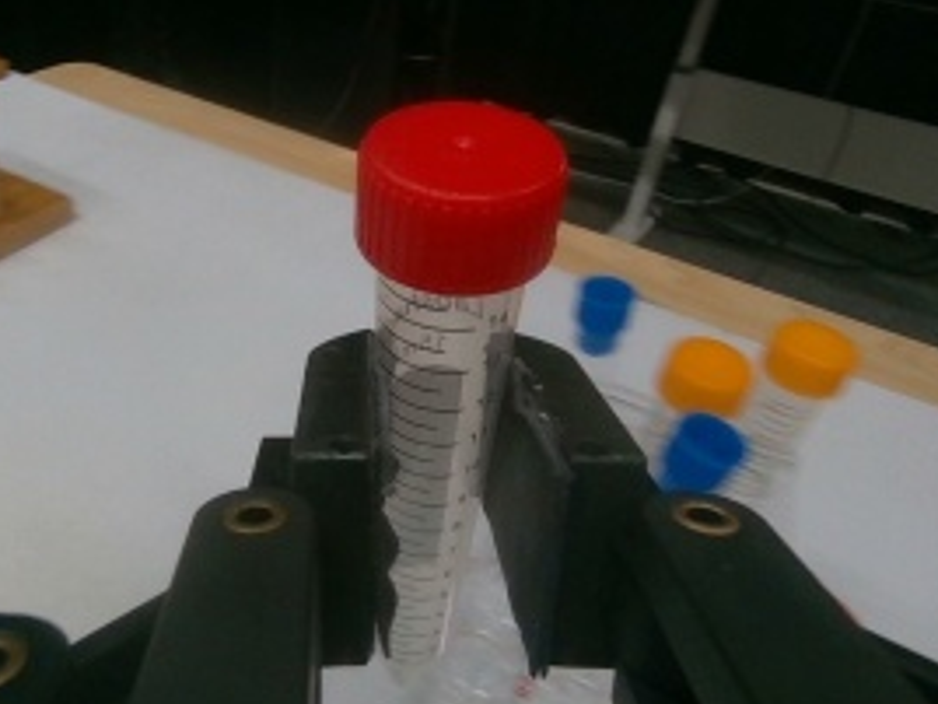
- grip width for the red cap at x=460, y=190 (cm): 1.7
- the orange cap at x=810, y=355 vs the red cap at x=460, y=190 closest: red cap
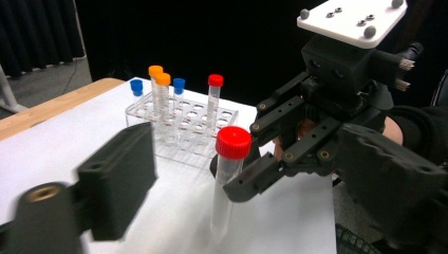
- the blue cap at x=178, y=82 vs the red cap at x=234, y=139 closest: red cap
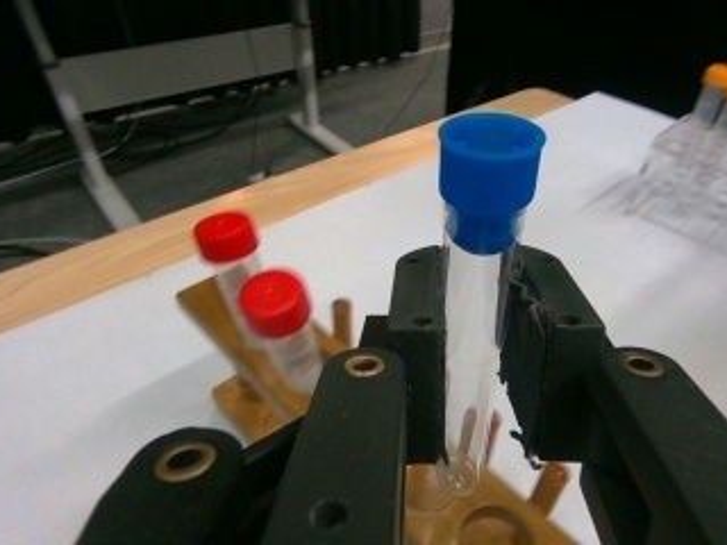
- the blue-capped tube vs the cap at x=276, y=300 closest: blue-capped tube
